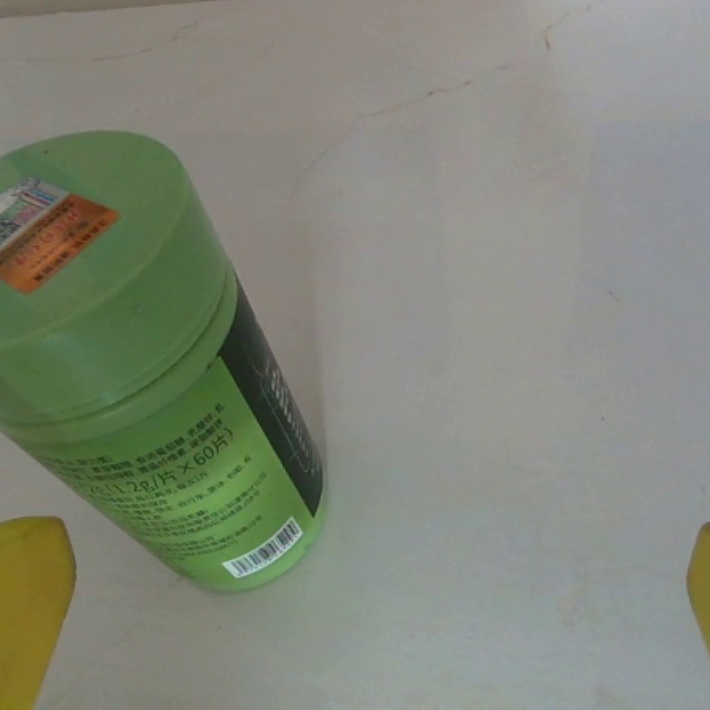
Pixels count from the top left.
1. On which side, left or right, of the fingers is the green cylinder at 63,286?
To line up with the green cylinder at 63,286, the gripper must shift left.
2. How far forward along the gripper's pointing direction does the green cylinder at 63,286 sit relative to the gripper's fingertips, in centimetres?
Counting only the direction the gripper points, the green cylinder at 63,286 is ahead of the jaw tips by 0.8 centimetres.
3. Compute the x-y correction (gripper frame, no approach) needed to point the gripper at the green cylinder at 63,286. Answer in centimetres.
To line the gripper up with the green cylinder at 63,286 in its own frame, it should move 4.3 centimetres left and 3.9 centimetres up.
